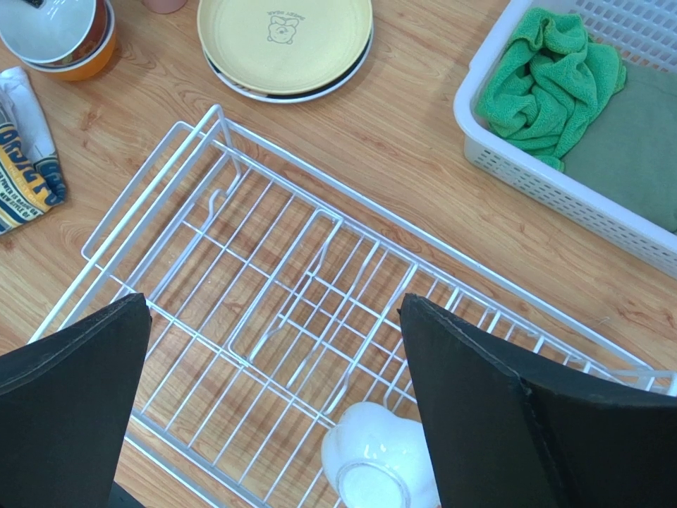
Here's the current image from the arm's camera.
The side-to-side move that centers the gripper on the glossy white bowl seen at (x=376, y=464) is 2.9 inches to the right.
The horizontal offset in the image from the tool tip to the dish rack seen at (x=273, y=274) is 0.1 inches to the left.
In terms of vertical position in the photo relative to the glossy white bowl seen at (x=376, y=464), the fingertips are further up.
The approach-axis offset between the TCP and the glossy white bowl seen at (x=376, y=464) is 0.3 inches.
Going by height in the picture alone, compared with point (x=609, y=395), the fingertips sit higher.
